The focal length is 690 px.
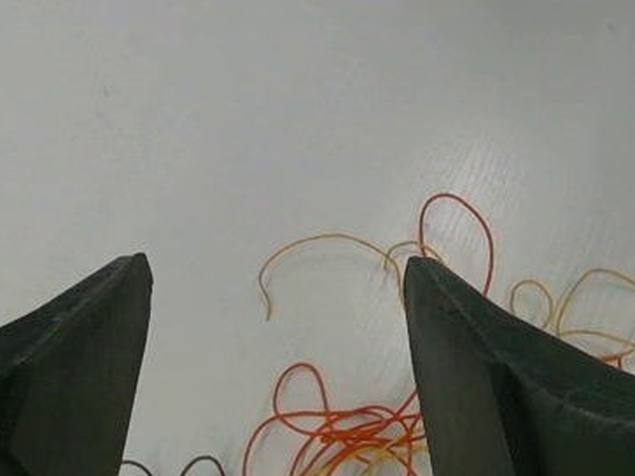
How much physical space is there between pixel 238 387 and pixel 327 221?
10.0 cm

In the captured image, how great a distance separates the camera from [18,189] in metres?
0.410

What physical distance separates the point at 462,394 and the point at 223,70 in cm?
35.9

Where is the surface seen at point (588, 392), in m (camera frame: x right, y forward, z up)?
(0.029, 0.076, -0.017)

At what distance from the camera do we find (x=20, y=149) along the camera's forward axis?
1.379 ft

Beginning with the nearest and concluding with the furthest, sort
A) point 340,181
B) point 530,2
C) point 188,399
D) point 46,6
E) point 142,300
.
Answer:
point 142,300 < point 188,399 < point 340,181 < point 530,2 < point 46,6

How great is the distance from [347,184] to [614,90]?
6.38 inches

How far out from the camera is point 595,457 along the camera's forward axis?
0.055 meters

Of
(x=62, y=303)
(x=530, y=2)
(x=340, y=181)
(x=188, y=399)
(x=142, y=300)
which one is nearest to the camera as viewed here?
(x=62, y=303)

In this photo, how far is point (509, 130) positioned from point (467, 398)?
31.7 centimetres

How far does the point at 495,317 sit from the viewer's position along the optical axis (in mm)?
106

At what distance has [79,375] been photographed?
0.333 ft

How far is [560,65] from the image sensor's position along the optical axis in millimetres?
396

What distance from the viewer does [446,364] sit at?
106 mm

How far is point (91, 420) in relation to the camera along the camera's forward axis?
0.108 m

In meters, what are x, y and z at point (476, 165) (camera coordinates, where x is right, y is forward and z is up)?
(0.088, 0.380, 0.041)

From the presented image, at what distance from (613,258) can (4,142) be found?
36.3 centimetres

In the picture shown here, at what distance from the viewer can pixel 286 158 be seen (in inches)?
15.60

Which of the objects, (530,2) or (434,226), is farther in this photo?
(530,2)

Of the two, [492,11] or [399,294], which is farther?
[492,11]

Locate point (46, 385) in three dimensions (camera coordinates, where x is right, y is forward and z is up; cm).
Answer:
(-3.5, 8.8, -1.9)

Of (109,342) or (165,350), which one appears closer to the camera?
(109,342)

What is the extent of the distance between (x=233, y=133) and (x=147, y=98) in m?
0.063
